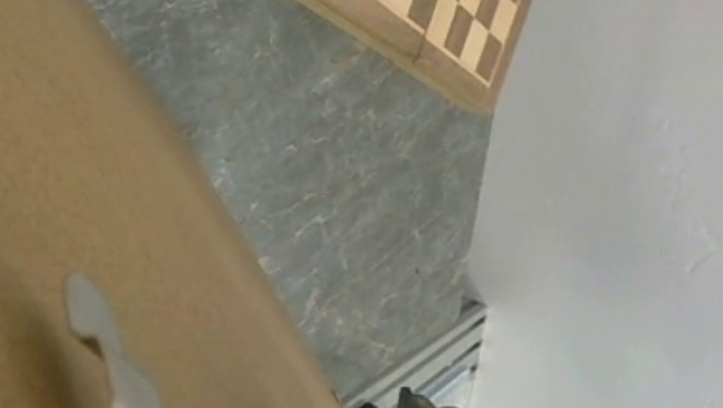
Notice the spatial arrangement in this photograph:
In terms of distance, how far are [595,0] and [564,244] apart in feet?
0.718

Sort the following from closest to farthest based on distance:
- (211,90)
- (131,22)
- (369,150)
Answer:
(131,22) < (211,90) < (369,150)

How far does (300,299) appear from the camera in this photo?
1.873 feet

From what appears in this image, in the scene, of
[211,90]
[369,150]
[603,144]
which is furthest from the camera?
[603,144]

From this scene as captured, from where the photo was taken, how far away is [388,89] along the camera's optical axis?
23.20 inches

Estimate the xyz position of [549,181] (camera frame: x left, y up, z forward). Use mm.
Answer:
(-174, 20, 782)

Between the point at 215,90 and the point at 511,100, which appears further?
the point at 511,100

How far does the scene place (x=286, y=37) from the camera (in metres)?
0.483

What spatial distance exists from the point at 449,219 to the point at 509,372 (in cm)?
22.7

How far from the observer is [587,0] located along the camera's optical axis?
2.376 feet

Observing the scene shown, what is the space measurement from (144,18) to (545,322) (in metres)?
0.553

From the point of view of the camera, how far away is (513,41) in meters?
0.672

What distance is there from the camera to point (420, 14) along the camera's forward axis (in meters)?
0.545

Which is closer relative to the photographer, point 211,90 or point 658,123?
point 211,90

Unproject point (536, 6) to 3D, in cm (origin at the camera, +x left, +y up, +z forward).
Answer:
(-15.1, 17.0, 74.9)

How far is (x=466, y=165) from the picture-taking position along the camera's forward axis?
0.727 m

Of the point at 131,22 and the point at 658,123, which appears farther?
the point at 658,123

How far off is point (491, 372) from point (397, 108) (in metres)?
0.386

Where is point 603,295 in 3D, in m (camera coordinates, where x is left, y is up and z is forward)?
(-0.226, -0.087, 0.781)

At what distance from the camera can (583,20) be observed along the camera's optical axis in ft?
2.393

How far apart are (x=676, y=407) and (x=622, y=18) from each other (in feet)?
1.164

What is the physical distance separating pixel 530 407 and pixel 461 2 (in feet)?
1.513

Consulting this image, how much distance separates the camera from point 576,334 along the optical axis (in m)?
0.807
